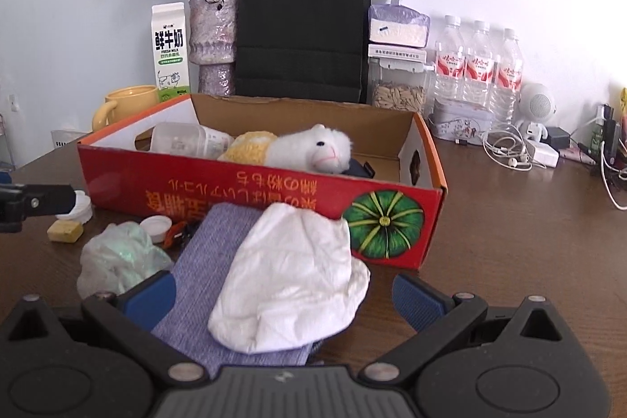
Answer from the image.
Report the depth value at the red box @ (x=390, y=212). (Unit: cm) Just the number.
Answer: 21.9
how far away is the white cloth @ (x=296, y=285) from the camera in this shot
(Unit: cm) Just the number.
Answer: 17.0
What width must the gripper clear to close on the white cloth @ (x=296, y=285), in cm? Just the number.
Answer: 7.5
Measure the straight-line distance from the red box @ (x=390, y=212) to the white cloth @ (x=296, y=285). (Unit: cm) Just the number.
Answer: 8.9
